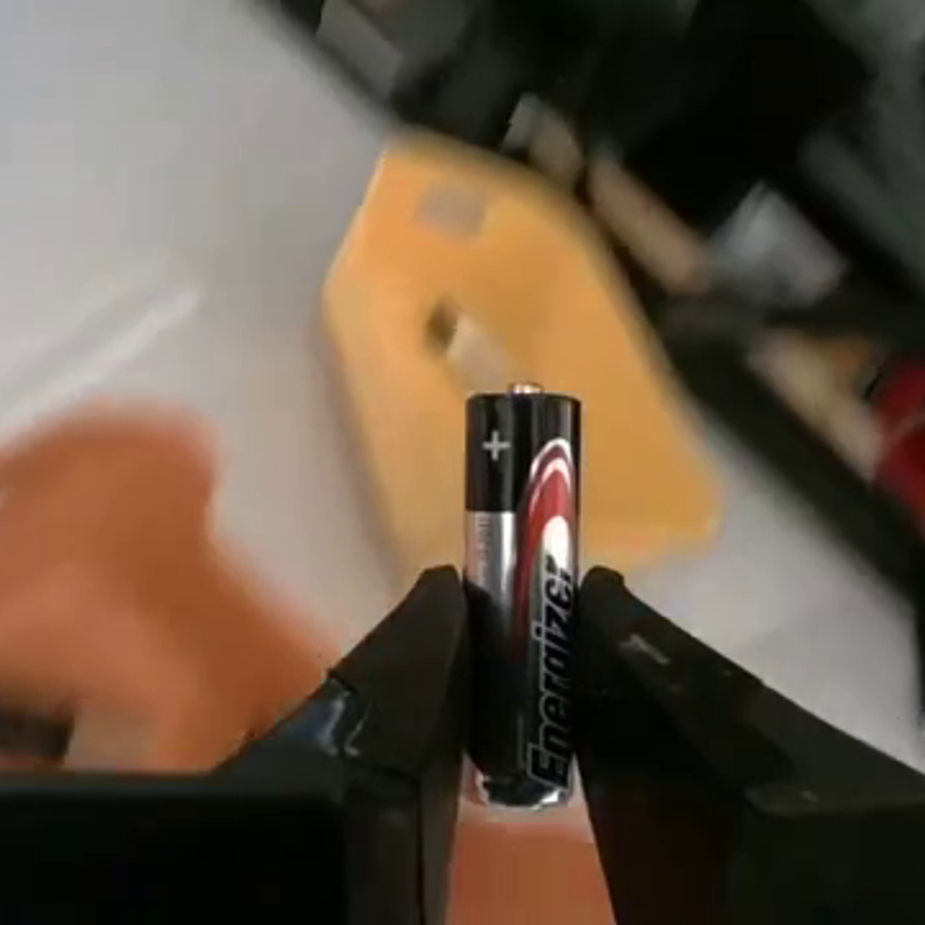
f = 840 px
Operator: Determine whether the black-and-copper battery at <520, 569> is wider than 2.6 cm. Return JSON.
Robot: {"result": false}
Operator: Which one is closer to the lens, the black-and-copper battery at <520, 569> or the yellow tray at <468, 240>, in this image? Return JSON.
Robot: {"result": "black-and-copper battery"}
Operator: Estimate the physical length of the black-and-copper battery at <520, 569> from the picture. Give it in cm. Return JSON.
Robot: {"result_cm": 4.7}
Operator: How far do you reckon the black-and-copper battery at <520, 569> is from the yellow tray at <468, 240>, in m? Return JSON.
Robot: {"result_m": 0.252}
